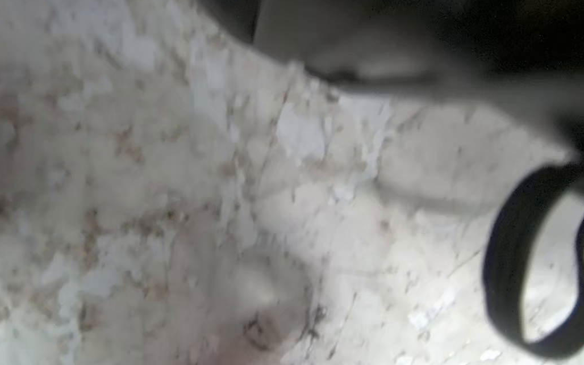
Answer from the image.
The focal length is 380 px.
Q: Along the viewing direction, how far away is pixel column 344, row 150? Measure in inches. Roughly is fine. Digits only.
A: 5
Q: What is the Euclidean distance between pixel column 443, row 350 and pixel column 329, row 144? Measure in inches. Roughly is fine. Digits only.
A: 4
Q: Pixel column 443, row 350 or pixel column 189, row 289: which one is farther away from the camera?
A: pixel column 443, row 350
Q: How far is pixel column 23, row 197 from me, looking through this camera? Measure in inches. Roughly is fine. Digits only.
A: 3
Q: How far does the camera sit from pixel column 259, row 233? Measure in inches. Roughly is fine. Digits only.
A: 4
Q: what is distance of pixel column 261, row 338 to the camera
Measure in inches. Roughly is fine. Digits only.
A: 5
